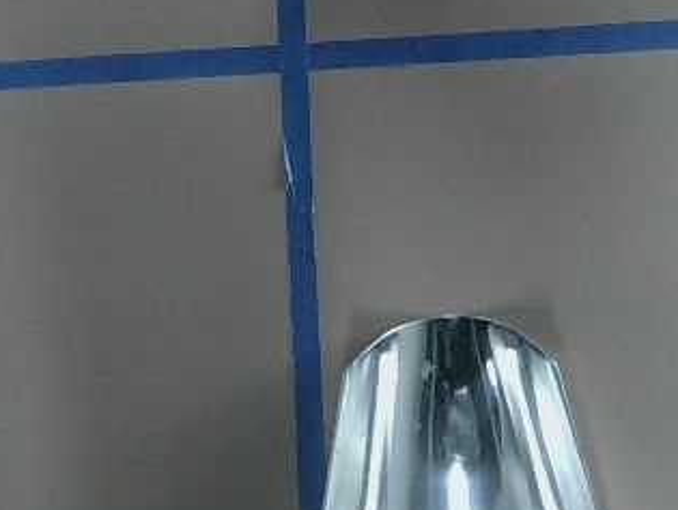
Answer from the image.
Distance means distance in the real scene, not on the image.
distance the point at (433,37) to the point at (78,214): 14.0 cm
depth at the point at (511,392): 32.8 cm
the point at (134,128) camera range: 35.5 cm
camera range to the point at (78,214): 36.0 cm
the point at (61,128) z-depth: 35.9 cm
